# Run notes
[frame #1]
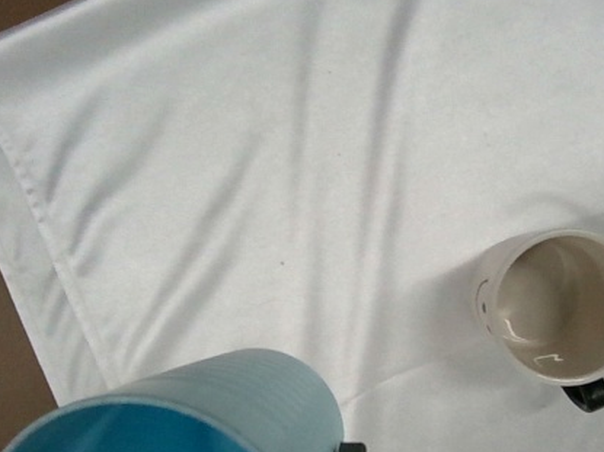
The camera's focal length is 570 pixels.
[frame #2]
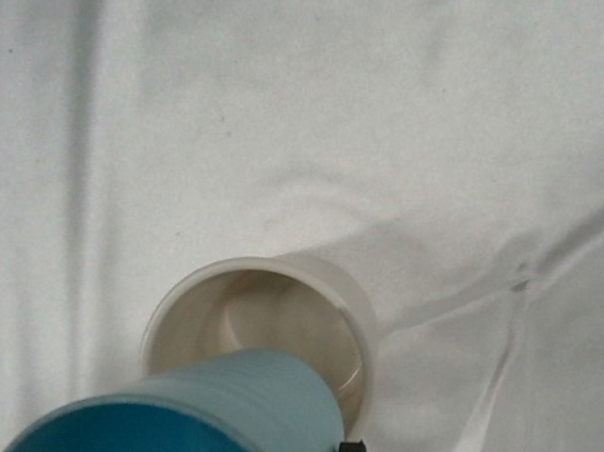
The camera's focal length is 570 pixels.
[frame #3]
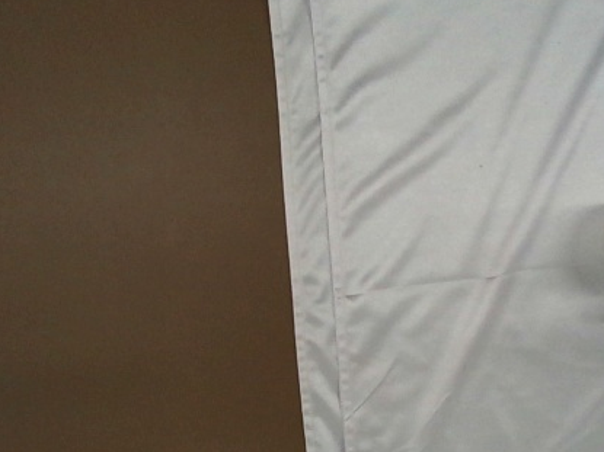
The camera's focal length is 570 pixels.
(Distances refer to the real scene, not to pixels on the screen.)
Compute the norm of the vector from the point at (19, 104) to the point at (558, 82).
54.3 cm

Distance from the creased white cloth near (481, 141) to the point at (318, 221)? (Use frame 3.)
18.5 cm

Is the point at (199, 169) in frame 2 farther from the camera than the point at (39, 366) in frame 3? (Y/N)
N

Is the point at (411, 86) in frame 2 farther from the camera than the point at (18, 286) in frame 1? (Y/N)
N

